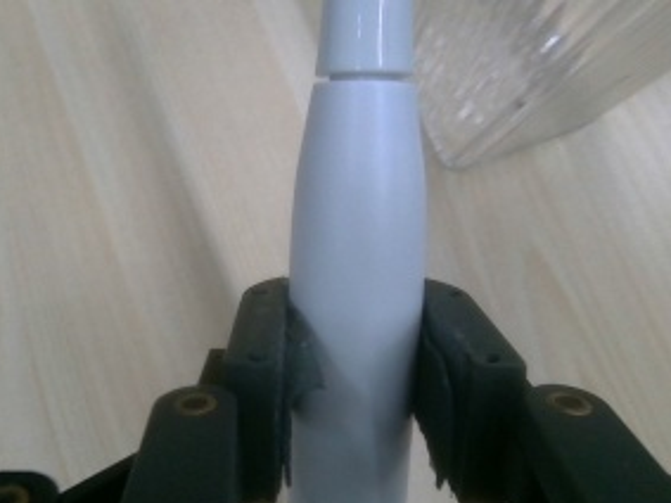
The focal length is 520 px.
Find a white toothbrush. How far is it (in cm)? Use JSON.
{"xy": [354, 274], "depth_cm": 8.5}
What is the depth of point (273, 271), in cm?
18.5
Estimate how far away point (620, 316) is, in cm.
20.3
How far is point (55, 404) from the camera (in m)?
0.166
